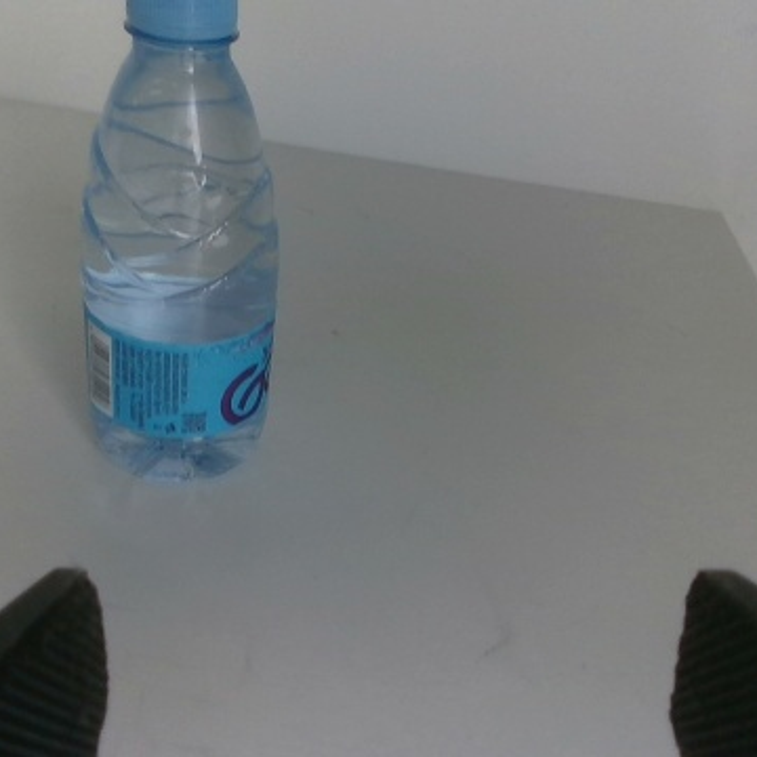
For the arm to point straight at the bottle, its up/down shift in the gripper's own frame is 0.022 metres up.
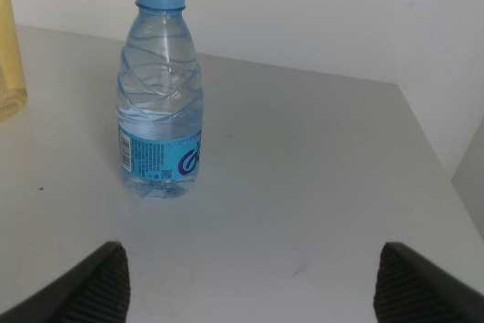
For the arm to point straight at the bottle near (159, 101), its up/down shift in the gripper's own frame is 0.010 metres up.
